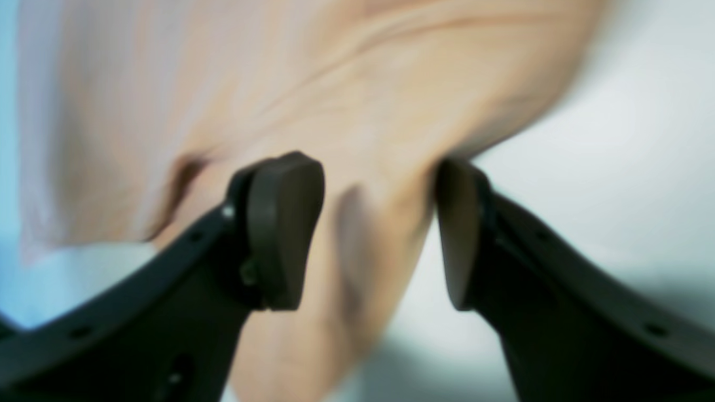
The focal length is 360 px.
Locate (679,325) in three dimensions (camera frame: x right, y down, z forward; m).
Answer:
(0.048, 0.019, 0.051)

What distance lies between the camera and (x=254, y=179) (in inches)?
3.41

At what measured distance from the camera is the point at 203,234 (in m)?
0.08

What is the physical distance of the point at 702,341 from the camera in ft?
0.16

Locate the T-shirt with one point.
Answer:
[212, 84]

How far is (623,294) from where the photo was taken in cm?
5.9

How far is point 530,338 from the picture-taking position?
71 mm

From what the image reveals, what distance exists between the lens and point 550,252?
7.0 centimetres

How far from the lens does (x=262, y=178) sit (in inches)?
3.38

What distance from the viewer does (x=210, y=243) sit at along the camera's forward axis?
0.256 feet
